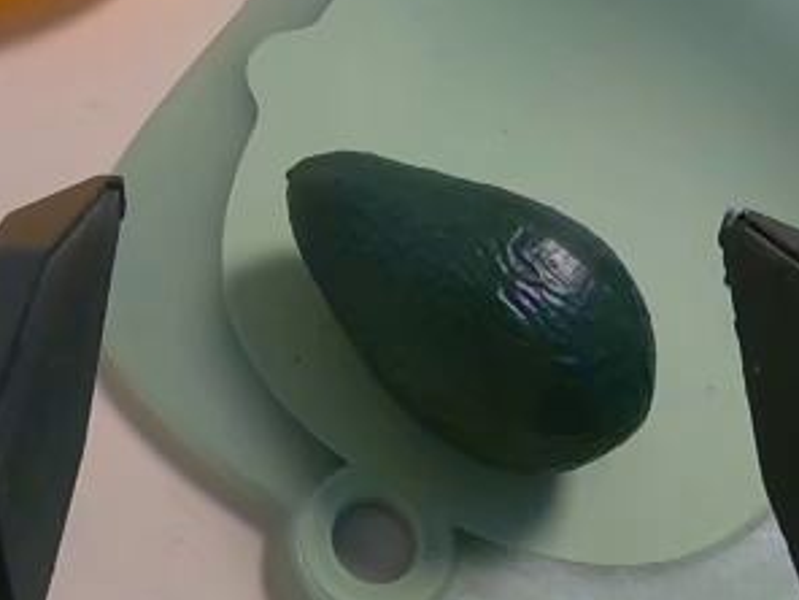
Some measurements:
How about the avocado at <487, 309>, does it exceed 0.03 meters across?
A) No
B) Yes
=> B)
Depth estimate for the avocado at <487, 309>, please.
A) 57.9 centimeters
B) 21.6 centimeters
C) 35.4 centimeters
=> B)
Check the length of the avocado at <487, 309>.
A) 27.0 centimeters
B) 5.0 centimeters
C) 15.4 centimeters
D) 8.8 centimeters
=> D)
